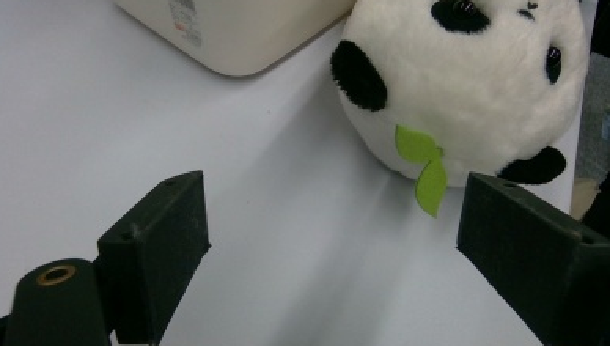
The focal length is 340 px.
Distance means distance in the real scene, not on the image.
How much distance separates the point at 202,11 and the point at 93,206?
0.13 m

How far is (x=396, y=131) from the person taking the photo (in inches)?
6.66

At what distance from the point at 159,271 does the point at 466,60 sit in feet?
0.48

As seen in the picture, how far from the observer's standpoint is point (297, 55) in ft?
0.91

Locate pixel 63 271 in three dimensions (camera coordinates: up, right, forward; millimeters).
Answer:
(-19, -46, 64)

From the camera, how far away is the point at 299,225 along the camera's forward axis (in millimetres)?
201

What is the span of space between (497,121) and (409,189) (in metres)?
0.08

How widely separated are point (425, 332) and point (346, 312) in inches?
1.66

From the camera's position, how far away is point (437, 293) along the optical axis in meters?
0.19

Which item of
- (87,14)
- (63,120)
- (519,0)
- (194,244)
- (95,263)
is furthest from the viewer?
(87,14)

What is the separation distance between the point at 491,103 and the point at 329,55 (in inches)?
6.25

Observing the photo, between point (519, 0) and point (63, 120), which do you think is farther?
point (63, 120)

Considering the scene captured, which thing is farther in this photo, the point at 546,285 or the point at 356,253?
the point at 356,253

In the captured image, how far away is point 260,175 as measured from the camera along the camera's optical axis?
0.22m

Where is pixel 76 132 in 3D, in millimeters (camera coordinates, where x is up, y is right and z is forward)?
(26, -147, 217)

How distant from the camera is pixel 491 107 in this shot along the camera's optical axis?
154 millimetres

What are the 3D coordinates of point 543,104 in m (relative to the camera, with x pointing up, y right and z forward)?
(0.033, 0.113, 0.161)

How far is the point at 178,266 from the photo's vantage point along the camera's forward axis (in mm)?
83

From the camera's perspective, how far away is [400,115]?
0.17 m

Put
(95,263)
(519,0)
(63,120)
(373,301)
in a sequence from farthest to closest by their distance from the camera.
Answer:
(63,120)
(373,301)
(519,0)
(95,263)

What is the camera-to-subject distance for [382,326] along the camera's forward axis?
17.7 centimetres

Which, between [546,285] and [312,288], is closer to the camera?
[546,285]

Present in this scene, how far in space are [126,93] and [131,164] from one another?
6.1 centimetres
